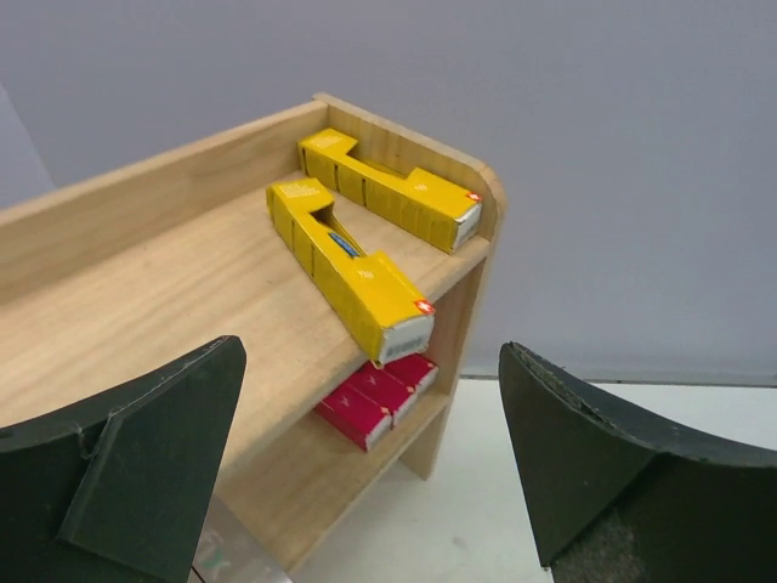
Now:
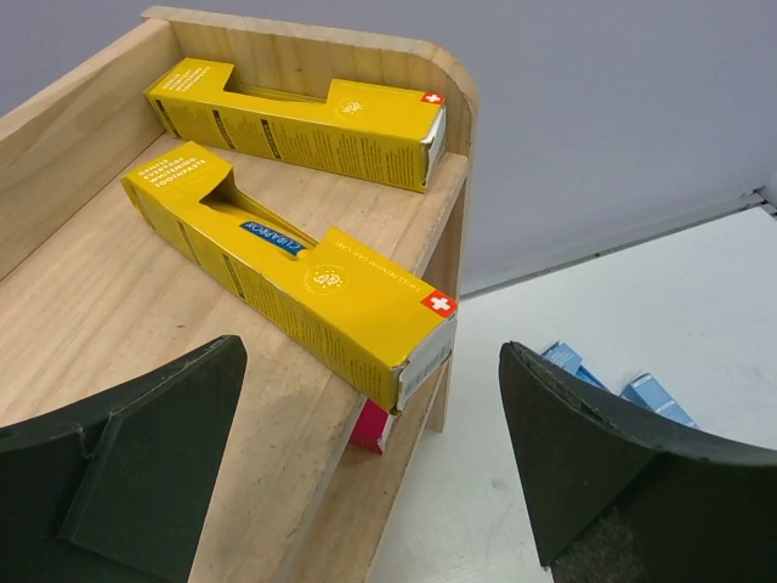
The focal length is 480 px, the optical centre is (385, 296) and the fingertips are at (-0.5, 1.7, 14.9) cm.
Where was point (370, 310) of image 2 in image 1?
[383, 296]
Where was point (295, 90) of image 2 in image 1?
[390, 167]
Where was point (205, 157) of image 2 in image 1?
[321, 189]
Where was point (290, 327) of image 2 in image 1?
[334, 300]
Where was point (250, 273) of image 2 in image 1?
[323, 260]
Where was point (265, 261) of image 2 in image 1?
[334, 255]
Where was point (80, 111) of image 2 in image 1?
[258, 142]
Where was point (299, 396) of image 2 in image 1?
[325, 341]
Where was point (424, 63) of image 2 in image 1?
[474, 174]
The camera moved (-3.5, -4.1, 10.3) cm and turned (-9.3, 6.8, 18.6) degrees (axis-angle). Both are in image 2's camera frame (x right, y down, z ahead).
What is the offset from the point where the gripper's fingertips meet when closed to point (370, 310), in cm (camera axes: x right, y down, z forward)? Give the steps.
In image 1: (383, 296)
Lens distortion: small
Without the rotation = (383, 296) rotated by (9.3, -6.8, -18.6) degrees = (314, 228)
Disparity in y = 228 − 310 = -82 px
Pixels from centre = 228 − 296 = -68 px
Depth = (focal length × move down − pixels from centre × move ahead) ÷ disparity = (480 × (-4.1) − (-68) × 10.3) ÷ (-82) = (-1968 − (-700.4)) ÷ (-82) = -1267.6 ÷ (-82) = 15.5 cm
Right of the camera = (x − centre x) × depth ÷ focal length = (370 − 385) × 15.5 ÷ 480 = -0.5 cm
Down from the camera = (y − centre y) × depth ÷ focal length = (310 − 296) × 15.5 ÷ 480 = 0.5 cm
From the fingertips = (right, down, depth) − fingertips = (-0.5, 0.5, 15.5) − (-0.5, 1.7, 14.9) = (0.0, -1.2, 0.6) cm
Between the fingers? maybe
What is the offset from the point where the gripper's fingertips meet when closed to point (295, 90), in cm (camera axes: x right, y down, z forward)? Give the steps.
In image 1: (390, 167)
Lens distortion: small, but the parallax is too slight for a reliable depth
Depth ≈ 26.8 cm
Right of the camera = (x − centre x) × depth ÷ focal length = (295 − 385) × 26.8 ÷ 480 = -5.0 cm
Down from the camera = (y − centre y) × depth ÷ focal length = (90 − 296) × 26.8 ÷ 480 = -11.5 cm
From the fingertips = (right, down, depth) − fingertips = (-5.0, -11.5, 26.8) − (-0.5, 1.7, 14.9) = (-4.5, -13.2, 11.9) cm
Between the fingers? no
